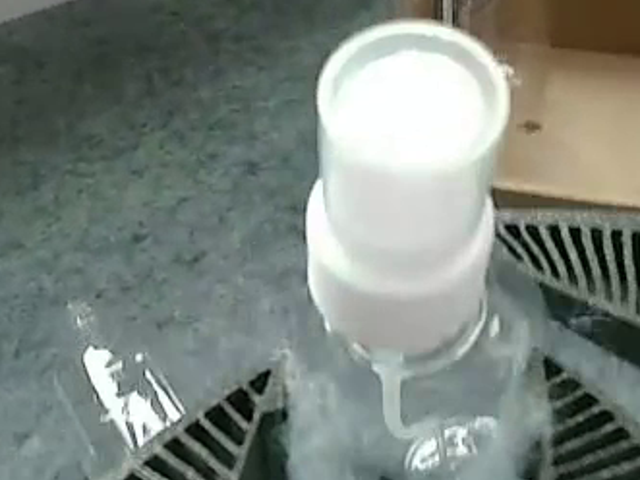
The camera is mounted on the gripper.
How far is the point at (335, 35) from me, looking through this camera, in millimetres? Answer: 442 millimetres
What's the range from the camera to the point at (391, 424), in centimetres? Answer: 11.5 centimetres
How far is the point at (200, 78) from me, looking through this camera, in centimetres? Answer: 42.6 centimetres
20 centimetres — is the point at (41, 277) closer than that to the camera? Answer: no
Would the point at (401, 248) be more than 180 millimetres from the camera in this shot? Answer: no
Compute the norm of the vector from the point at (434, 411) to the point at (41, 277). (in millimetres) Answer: 263 millimetres
